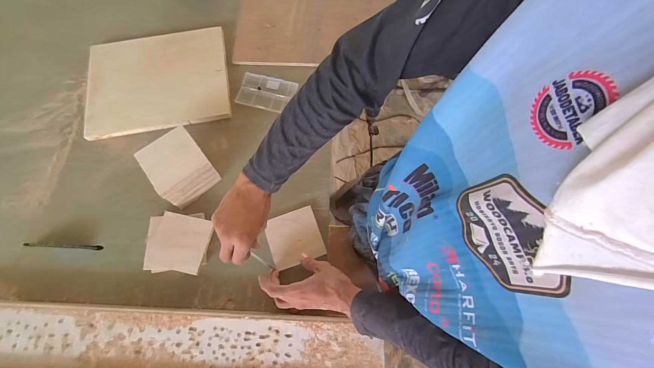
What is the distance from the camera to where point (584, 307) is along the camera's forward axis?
0.731ft

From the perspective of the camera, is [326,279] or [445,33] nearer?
[445,33]

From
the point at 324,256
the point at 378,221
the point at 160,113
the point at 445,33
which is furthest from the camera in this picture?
the point at 160,113

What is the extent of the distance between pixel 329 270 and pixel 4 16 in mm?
1046

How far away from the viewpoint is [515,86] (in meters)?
0.240

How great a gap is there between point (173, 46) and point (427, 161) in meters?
0.657

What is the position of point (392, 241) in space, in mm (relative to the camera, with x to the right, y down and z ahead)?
(99, 87, 447)

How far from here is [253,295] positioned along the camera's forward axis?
0.547m

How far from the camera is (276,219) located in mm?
581

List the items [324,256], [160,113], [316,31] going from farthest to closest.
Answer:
[316,31], [160,113], [324,256]

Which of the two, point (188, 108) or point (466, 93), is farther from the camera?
point (188, 108)

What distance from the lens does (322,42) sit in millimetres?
709

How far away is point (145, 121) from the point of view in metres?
0.646

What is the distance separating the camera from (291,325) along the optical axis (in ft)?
1.691

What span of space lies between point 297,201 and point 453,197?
343 mm

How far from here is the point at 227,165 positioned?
62.7 cm

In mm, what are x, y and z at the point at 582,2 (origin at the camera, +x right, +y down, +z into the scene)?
(163, -116, 189)

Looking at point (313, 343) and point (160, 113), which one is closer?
point (313, 343)

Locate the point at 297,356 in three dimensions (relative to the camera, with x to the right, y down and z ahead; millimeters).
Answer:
(-50, 290, 498)

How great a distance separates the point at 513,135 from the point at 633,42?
0.087 m

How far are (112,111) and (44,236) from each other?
11.22 inches

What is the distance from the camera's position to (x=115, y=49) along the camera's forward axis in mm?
696
